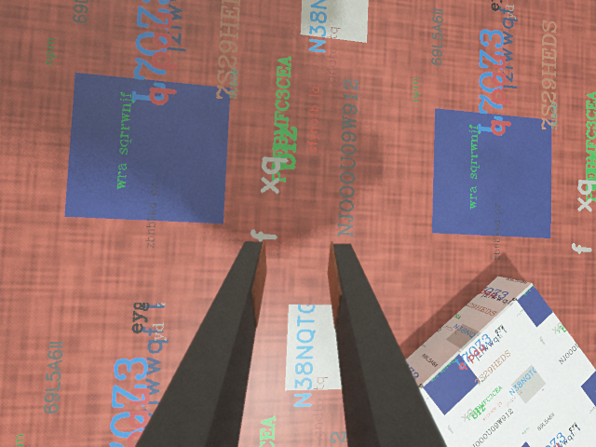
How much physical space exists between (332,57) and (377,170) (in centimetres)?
7.6

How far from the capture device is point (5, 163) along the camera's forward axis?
0.453 feet

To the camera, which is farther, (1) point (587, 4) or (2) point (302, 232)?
(1) point (587, 4)

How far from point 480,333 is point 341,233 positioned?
9.2 cm

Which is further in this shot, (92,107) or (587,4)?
(587,4)

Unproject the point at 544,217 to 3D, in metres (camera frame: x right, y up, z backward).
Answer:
(0.165, 0.004, -0.172)

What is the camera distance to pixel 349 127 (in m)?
0.159

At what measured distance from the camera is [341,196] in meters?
0.157

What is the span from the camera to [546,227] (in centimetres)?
17.2

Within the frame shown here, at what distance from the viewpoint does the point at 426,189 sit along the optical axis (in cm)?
16.3

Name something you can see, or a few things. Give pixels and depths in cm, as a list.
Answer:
- box (507, 374): 14.0 cm

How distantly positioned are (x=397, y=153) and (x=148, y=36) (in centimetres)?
16.2

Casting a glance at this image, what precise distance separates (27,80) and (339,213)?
18.8 cm

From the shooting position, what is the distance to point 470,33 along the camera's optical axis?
170 millimetres

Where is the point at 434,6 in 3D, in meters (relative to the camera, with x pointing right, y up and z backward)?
(0.089, 0.142, -0.168)

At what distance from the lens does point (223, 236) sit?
0.489 ft

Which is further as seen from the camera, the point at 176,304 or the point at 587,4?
the point at 587,4

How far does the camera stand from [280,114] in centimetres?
15.5
